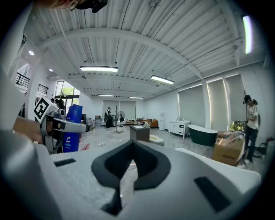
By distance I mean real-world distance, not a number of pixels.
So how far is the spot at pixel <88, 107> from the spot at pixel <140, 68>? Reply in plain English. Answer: The distance is about 5.78 meters.
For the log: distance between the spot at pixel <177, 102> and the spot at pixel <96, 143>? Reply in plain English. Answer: It's about 4.85 meters.
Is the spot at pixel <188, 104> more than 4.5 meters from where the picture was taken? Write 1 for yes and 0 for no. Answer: 0
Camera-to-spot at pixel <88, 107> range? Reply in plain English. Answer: Maybe 5.34 meters.
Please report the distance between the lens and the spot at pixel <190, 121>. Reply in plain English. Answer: Looks like 2.80 meters.
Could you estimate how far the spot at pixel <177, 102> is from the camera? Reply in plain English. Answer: About 3.59 meters.
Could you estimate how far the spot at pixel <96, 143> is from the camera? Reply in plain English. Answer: The depth is 2.29 meters.
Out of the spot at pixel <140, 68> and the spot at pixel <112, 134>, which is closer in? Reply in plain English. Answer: The spot at pixel <140, 68> is nearer.
